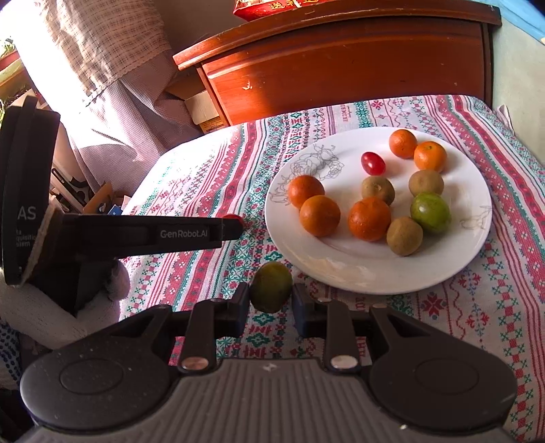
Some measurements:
depth at the spot at (61, 266) ... 8.6 cm.
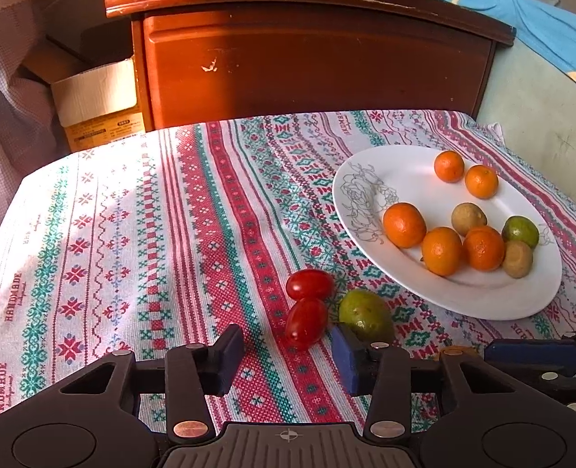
depth at the spot at (342, 211) ... 22.8 cm.
